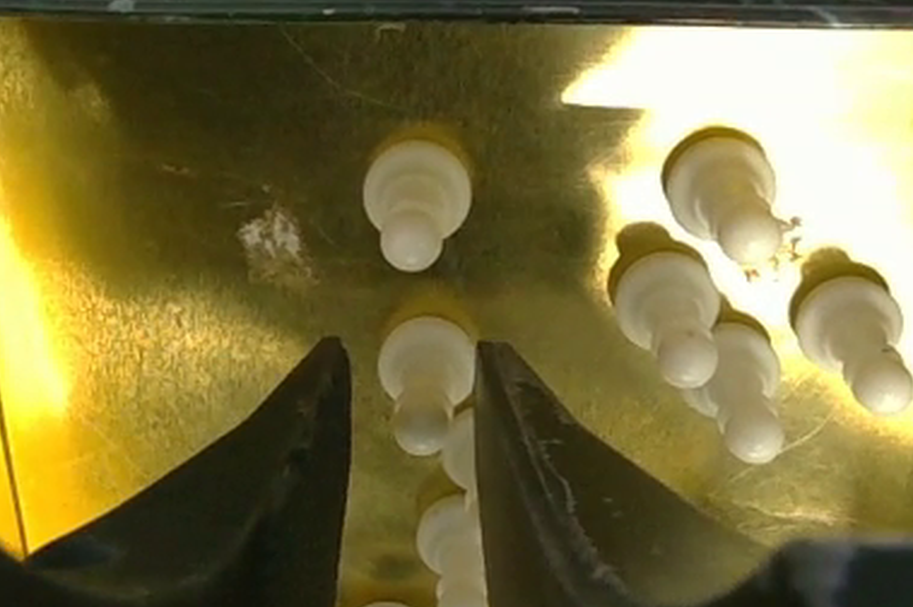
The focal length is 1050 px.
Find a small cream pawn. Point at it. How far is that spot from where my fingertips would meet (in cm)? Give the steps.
Where the fingertips would meet: pixel (413, 364), depth ≈ 14.9 cm
Small cream pawn: pixel (846, 314), depth ≈ 15.6 cm
Ahead = object depth - fingertip depth = 15.6 - 14.9 = 0.7 cm
Right of the fingertips ≈ 6.5 cm
Down from the fingertips ≈ -0.7 cm
Distance = √(ahead² + right² + down²) = √(0.7² + 6.5² + (-0.7)²) = 6.6 cm
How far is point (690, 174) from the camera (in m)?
0.151
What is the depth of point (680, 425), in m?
0.173
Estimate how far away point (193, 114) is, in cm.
15.6
